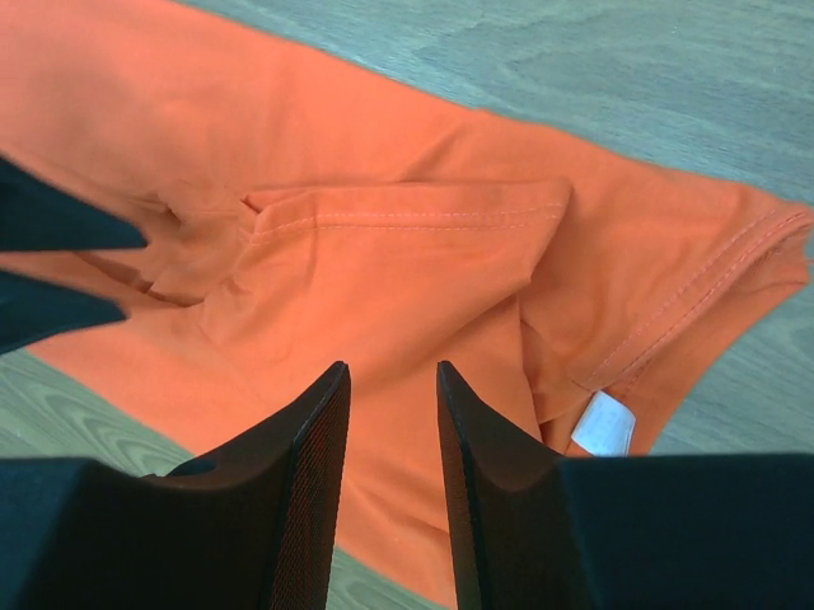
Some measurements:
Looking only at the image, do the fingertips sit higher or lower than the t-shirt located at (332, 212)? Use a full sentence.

The fingertips are lower in the image.

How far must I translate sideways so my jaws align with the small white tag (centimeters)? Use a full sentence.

Relative to the jaws, the side-to-side position of the small white tag is 8.4 centimetres right.

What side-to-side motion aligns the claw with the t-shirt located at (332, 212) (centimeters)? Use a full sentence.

Lining my fingers up with the t-shirt takes a sideways move of 2.9 centimetres left.

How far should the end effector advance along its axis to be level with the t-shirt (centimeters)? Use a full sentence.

In the pointing direction, the distance still to close between the jaws and the t-shirt is 9.7 centimetres.

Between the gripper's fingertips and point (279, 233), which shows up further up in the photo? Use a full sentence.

In the photo, point (279, 233) appears further up.

